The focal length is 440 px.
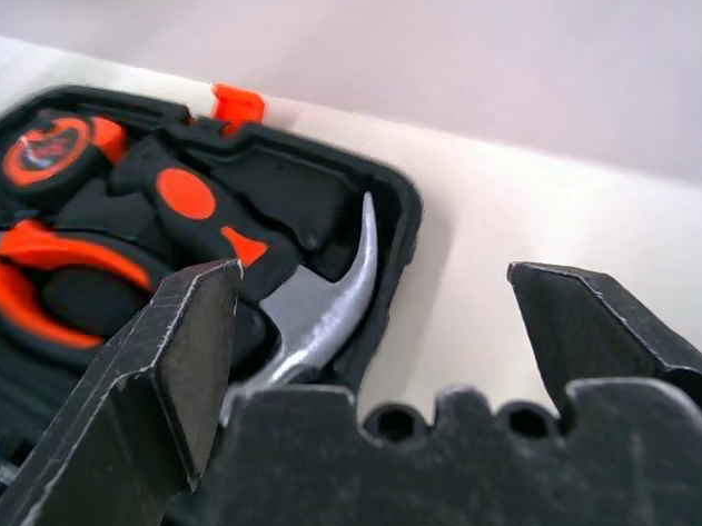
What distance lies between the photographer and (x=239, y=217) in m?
0.185

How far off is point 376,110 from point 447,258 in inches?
3.94

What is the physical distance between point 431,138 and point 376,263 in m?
0.091

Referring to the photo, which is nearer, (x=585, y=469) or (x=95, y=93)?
(x=585, y=469)

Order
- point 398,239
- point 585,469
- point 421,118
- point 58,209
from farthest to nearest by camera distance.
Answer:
point 421,118, point 58,209, point 398,239, point 585,469

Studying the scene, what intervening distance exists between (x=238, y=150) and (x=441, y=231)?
0.340 feet

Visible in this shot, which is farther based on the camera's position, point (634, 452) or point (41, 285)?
point (41, 285)

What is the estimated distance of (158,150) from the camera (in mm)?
208

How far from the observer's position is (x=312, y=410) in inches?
2.12

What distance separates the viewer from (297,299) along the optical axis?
6.58 inches

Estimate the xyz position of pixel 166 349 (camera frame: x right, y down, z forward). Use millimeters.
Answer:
(-26, 12, 61)

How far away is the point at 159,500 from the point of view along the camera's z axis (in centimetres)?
6.4

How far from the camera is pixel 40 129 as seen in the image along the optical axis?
0.228 m

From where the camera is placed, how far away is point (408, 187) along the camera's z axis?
0.612 feet

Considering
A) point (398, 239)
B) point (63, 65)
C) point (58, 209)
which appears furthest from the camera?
point (63, 65)

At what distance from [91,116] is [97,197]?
0.225 feet

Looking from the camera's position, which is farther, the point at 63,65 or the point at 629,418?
the point at 63,65

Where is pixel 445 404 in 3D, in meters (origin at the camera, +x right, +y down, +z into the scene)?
(0.012, 0.018, 0.057)

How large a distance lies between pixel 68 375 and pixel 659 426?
18.3 cm

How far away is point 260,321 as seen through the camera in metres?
0.165

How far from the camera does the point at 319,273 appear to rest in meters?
0.176

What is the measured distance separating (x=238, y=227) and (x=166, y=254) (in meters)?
0.034

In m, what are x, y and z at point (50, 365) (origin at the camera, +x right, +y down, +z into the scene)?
(-0.116, 0.040, 0.167)
